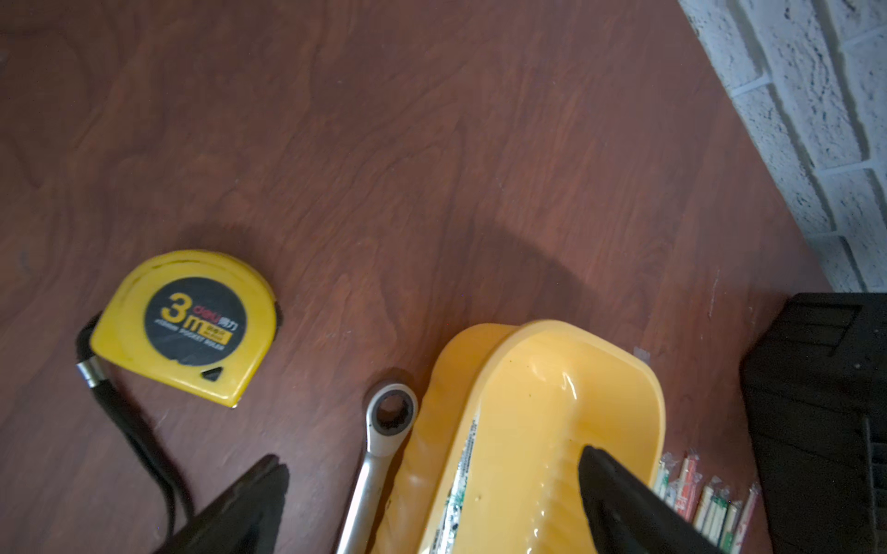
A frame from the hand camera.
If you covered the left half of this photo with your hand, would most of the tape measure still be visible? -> no
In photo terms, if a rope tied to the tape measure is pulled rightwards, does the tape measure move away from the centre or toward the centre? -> toward the centre
